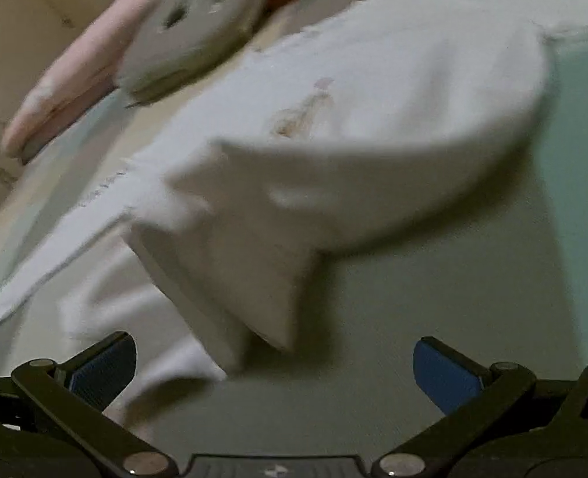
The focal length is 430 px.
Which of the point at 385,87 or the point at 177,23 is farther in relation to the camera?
the point at 177,23

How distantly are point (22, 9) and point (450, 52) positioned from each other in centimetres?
276.0

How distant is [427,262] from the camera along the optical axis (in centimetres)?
21.1

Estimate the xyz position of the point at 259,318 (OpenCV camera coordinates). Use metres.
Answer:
(-0.017, 0.040, 0.215)

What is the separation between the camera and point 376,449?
0.546ft

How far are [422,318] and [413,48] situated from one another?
243mm

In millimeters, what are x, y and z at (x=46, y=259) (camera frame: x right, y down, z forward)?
(-350, 30, 547)

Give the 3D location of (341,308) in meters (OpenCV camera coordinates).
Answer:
(0.025, 0.036, 0.224)

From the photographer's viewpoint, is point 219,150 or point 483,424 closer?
point 483,424

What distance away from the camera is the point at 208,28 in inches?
23.88

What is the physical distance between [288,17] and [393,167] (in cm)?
48.4

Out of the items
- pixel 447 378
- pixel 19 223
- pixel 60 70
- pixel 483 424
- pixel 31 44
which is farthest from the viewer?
pixel 31 44

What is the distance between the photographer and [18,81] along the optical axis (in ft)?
6.39

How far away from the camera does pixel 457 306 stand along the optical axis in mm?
187

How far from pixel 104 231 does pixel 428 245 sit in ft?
1.29

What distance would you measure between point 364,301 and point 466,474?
16.7 centimetres

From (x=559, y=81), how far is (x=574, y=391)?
22.6 centimetres

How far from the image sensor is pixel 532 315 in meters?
0.16

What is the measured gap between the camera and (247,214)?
0.702ft

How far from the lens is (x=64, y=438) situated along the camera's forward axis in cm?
6.2

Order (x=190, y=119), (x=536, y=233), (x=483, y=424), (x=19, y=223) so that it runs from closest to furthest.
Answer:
1. (x=483, y=424)
2. (x=536, y=233)
3. (x=190, y=119)
4. (x=19, y=223)

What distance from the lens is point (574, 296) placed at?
155mm
